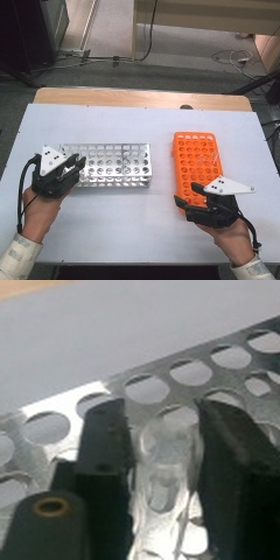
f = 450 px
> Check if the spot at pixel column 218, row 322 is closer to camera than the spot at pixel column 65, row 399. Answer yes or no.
no
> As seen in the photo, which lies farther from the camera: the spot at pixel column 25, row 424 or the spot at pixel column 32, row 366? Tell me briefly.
the spot at pixel column 32, row 366
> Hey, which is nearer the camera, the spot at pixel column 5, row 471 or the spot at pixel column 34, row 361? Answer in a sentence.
The nearer one is the spot at pixel column 5, row 471.
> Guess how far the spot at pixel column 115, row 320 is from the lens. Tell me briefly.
Depth: 0.359 m.
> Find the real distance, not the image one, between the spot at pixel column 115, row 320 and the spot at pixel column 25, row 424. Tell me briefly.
Looks like 0.201 m.
